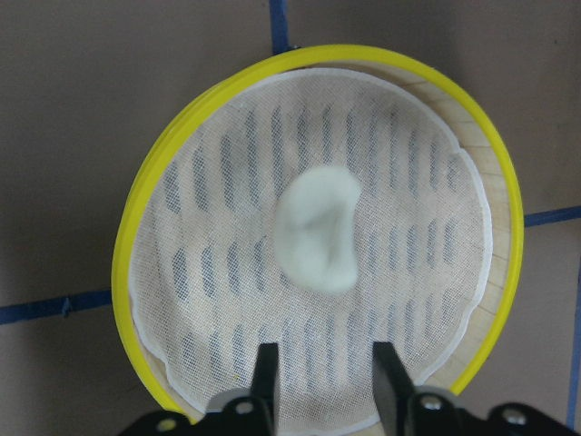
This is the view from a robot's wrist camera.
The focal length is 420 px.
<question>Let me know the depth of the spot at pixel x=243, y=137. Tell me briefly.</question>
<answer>8.6 in from the camera.</answer>
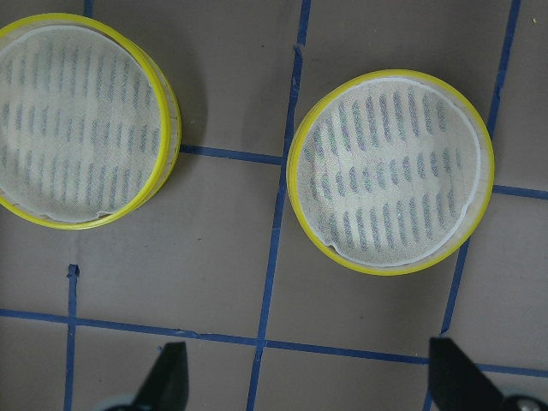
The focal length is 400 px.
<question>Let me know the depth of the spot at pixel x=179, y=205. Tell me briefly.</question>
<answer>19.3 in from the camera.</answer>
